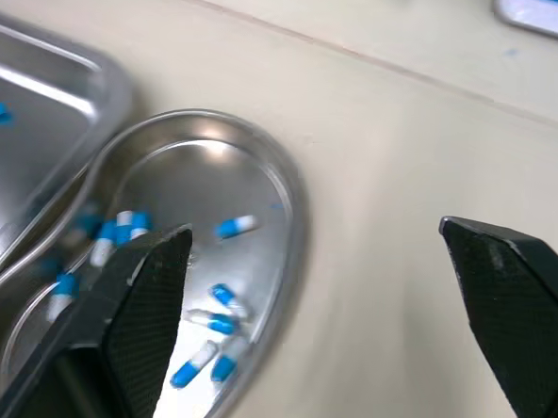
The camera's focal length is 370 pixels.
greater camera distance (the point at (137, 271), the point at (354, 298)): the point at (354, 298)
camera-to-point at (194, 338) distance: 16.2 centimeters
the point at (289, 377) depth value: 15.4 centimeters
proximity winner the point at (193, 179) vs the point at (301, 83): the point at (193, 179)
